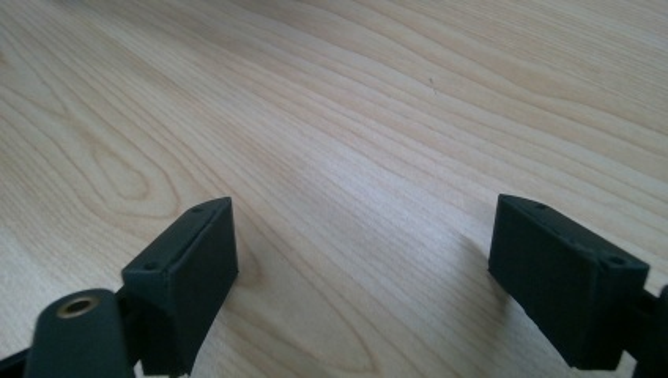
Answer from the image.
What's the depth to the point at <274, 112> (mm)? I'd say 132 millimeters.
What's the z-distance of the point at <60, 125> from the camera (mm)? Close to 129 millimeters.
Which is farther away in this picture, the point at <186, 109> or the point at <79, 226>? The point at <186, 109> is further away.
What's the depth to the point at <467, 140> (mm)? I'd say 125 millimeters.
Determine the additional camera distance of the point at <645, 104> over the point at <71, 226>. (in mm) It's 25 millimeters farther away.
